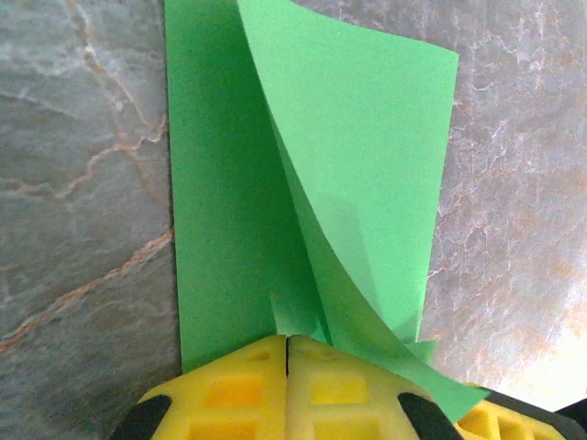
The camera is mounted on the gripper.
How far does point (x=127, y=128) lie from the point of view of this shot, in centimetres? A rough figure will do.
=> 6 centimetres
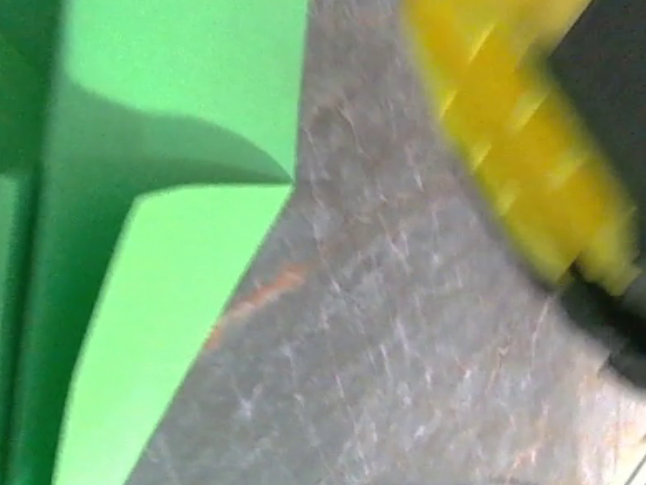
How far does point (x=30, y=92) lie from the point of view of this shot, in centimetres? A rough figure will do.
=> 12 centimetres
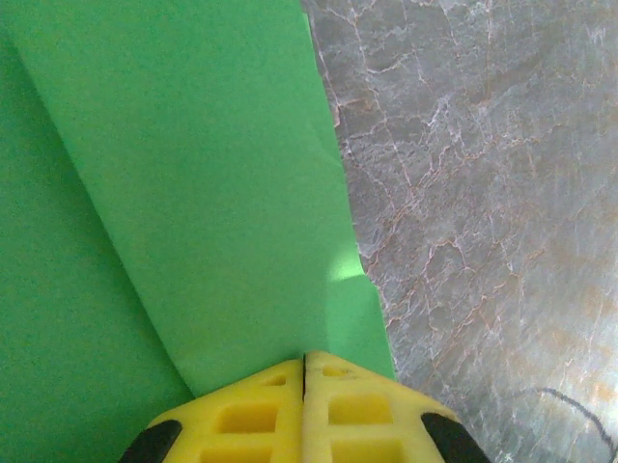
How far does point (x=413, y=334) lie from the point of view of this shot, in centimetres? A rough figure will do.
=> 12 centimetres
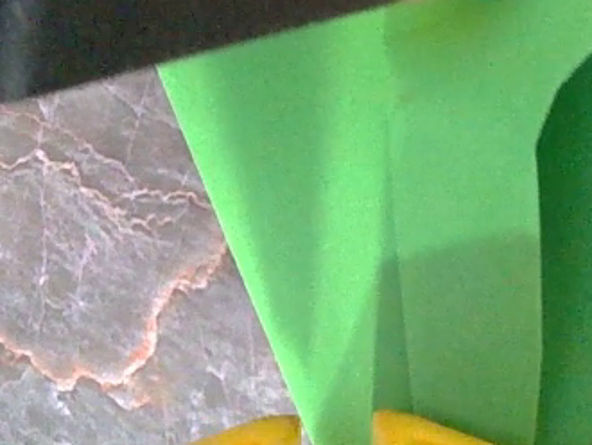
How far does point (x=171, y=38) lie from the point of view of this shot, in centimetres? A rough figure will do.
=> 6 centimetres
